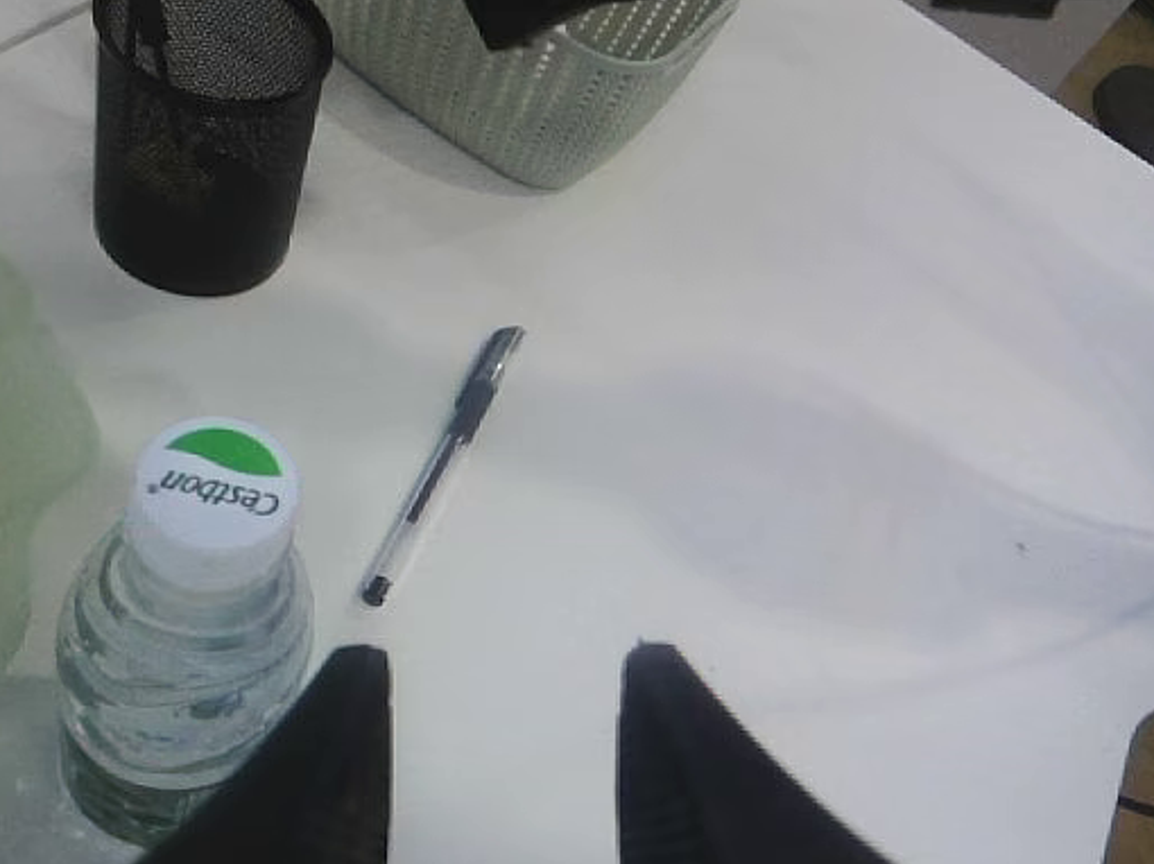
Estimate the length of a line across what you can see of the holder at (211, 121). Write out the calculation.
Physical span: about 7.7 cm
Edges: (95, 96), (309, 145)
Span in the image = sqrt((309 - 95)^2 + (145 - 96)^2) = 220 px
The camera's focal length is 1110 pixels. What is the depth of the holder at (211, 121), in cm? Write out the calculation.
Distance from the camera = focal length * physical span / span in the image = 1110 * 7.7 / 220 = 38.9 cm
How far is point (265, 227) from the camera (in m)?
0.447
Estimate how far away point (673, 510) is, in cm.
47.4
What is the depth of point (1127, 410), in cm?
60.6
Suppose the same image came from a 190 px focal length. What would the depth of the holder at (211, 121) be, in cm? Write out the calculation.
Distance from the camera = focal length * physical span / span in the image = 190 * 7.7 / 220 = 6.7 cm
